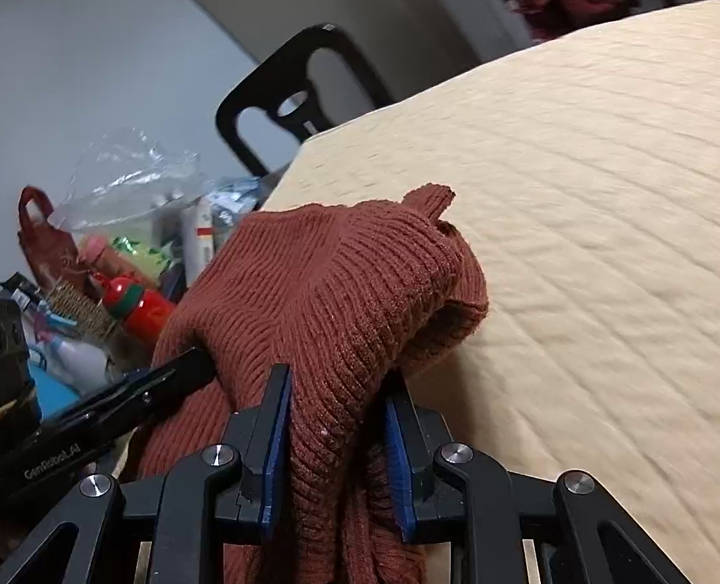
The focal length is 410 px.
closest between point <418, 425> and the sweater located at <334, 294>: point <418, 425>
distance from camera to point <399, 455> (cm): 8.8
depth at point <141, 158> (cm): 45.0
distance between point <593, 92> and the sweater located at <334, 294> (cm): 29.6
true distance point <399, 455> to point <141, 158> (cm): 50.9
measured depth of point <24, 148> (cm): 66.2
